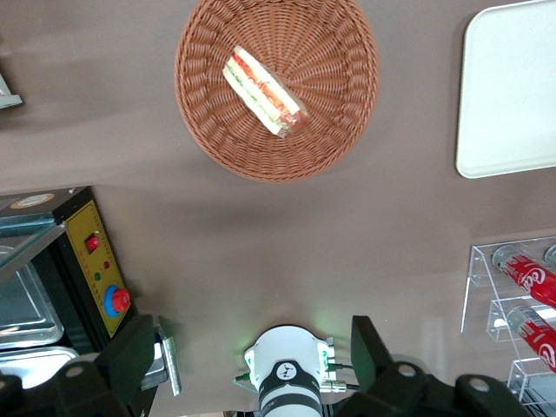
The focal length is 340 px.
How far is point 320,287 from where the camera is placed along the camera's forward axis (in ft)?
2.29

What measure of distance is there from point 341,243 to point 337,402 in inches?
18.41

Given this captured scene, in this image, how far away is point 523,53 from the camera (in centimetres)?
52.4

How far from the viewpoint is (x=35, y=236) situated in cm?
44.6

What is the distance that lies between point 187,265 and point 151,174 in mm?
193

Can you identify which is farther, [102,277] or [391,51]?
[102,277]

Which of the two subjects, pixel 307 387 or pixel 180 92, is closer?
pixel 180 92

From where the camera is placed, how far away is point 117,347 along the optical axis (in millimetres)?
119

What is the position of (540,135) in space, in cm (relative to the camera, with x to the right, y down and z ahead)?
(45.0, -13.5, 57.8)

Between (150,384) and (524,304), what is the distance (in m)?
0.75

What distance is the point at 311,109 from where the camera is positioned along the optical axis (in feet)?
1.76

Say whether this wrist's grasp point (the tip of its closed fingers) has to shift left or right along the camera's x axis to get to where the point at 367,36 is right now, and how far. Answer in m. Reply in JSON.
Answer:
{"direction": "right", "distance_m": 0.131}

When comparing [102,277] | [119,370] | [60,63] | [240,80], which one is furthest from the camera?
[102,277]

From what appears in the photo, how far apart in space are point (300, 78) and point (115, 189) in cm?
37.3

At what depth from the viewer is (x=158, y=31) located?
0.50 meters

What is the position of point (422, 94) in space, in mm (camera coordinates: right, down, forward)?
(232, -194, 546)

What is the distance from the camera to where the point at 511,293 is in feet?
2.26

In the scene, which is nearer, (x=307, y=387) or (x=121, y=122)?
(x=121, y=122)

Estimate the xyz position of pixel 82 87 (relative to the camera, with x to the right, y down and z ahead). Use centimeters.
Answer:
(-31.1, -19.7, 52.5)

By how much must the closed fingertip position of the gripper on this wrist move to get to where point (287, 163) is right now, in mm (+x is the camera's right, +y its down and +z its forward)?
(25, -133, 387)

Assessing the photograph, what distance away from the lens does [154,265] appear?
2.180ft

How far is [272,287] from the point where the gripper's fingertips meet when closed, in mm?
540

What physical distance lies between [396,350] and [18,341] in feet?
2.45

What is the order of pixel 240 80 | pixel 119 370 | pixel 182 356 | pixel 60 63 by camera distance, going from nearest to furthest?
1. pixel 119 370
2. pixel 240 80
3. pixel 60 63
4. pixel 182 356

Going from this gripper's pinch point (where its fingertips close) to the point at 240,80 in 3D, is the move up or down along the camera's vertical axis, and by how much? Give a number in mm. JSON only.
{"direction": "up", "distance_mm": 238}

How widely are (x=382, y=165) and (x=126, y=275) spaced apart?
537 millimetres

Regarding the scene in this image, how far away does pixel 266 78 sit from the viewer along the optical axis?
0.45 metres
